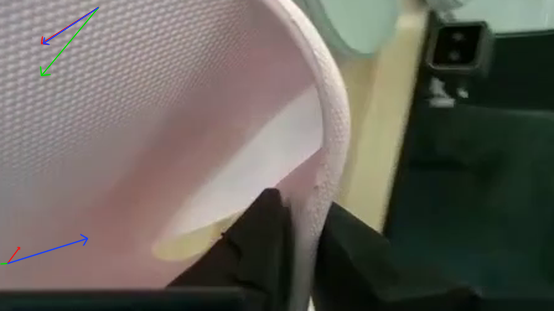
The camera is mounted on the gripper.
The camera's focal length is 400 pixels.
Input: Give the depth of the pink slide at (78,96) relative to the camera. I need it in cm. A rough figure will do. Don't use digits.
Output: Eleven centimetres.
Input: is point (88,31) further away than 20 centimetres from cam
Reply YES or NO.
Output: NO.
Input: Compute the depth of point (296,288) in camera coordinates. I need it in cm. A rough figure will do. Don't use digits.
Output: Nine centimetres.
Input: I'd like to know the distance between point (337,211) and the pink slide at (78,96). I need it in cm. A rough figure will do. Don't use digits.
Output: Eight centimetres.
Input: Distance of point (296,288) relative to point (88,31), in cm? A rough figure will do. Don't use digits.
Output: Eight centimetres.
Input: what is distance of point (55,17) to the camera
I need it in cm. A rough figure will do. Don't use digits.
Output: Ten centimetres.
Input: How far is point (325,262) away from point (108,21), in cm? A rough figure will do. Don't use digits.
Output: Eight centimetres.
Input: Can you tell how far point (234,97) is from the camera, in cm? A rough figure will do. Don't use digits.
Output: Thirteen centimetres.
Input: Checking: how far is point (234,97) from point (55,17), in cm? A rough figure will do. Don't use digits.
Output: Six centimetres.
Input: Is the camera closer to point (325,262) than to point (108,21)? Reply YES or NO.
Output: YES.
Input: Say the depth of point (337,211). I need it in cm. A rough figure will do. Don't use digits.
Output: Nine centimetres.
